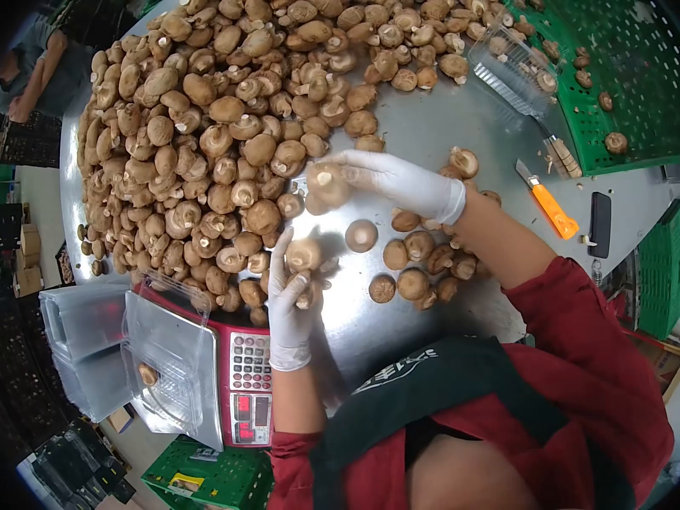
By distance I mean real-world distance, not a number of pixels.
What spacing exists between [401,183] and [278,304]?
0.20m

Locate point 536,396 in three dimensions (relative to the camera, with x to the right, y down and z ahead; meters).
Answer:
(0.173, 0.128, 0.157)

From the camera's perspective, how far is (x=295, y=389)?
0.33 m

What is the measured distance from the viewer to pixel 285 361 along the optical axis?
33.0cm

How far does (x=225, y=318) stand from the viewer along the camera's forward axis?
1.413 ft

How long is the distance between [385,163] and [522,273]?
0.653 feet

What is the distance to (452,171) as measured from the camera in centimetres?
35.5

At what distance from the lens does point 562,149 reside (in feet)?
1.06

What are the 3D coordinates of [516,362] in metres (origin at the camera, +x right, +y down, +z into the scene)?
(0.181, 0.113, 0.207)

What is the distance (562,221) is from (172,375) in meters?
0.75

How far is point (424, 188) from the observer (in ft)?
0.80

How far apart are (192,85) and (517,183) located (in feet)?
1.71

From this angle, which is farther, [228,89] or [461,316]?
[461,316]

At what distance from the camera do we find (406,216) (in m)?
0.35

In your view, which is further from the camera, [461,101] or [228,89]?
[461,101]

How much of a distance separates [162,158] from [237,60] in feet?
0.59

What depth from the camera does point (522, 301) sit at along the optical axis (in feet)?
0.87

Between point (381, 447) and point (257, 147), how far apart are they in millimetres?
382

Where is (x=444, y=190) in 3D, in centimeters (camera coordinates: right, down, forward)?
(10.6, -6.5, 24.5)

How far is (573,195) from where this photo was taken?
352mm
